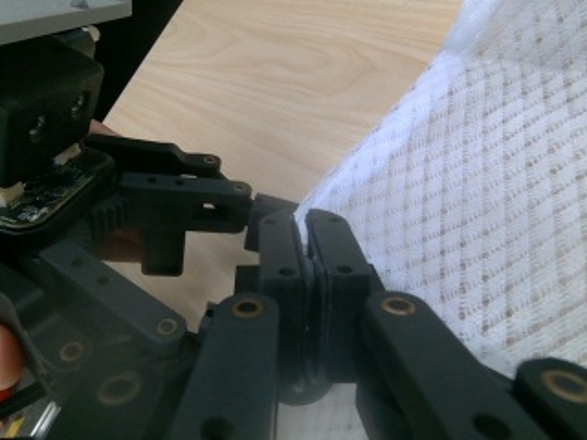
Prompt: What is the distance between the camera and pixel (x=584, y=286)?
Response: Roughly 12.5 cm

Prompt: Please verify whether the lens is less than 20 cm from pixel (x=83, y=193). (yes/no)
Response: Yes

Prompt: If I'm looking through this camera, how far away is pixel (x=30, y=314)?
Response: Roughly 7.5 cm

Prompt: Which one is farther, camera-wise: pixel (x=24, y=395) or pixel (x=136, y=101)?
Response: Pixel (x=24, y=395)

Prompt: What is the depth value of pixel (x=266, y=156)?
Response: Roughly 22.3 cm

